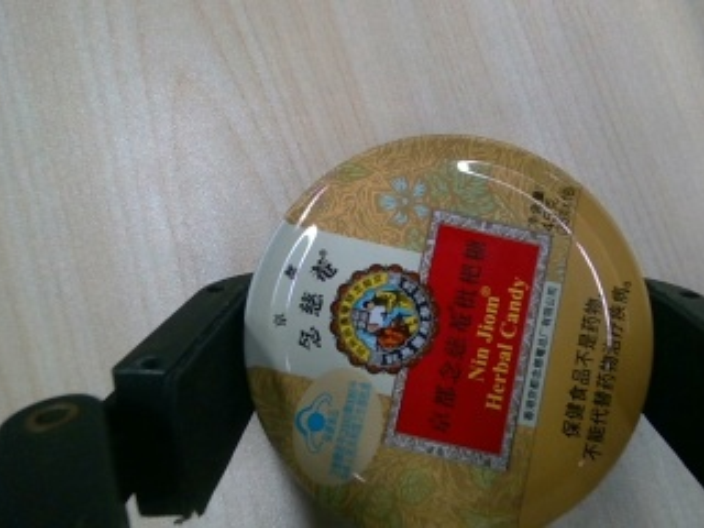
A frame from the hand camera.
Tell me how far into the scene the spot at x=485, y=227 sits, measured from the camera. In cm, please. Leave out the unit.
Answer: 8.1
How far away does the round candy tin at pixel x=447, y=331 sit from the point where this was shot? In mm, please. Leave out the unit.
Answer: 80
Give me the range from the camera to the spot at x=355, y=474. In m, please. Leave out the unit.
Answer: 0.079
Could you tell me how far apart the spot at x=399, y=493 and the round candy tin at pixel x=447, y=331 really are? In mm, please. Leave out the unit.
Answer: 28
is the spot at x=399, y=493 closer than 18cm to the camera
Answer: Yes
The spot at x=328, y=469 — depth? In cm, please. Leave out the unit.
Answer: 7.8
